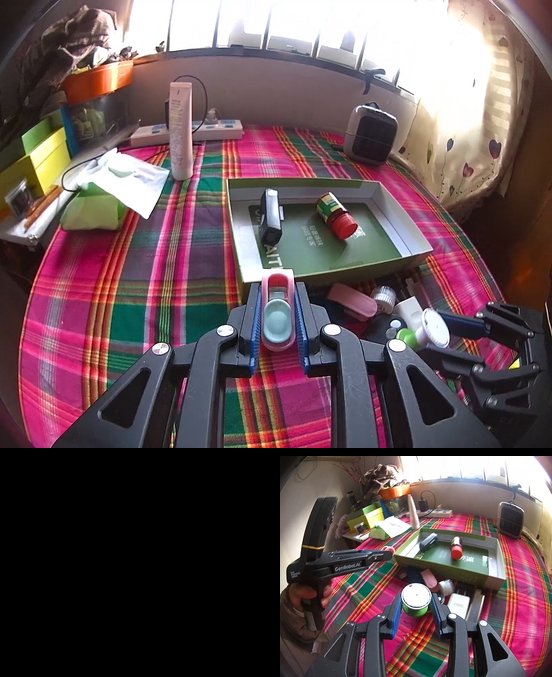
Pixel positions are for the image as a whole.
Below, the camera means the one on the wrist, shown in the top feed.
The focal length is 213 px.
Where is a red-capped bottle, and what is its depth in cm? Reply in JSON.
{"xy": [336, 215], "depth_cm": 24.7}
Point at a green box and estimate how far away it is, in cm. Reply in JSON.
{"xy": [400, 220], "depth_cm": 27.4}
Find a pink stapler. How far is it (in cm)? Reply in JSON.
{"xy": [278, 315], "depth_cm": 10.5}
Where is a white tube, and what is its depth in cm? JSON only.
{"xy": [181, 130], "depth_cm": 24.0}
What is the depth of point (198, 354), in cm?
6.4
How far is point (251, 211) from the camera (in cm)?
26.3
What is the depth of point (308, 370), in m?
0.07
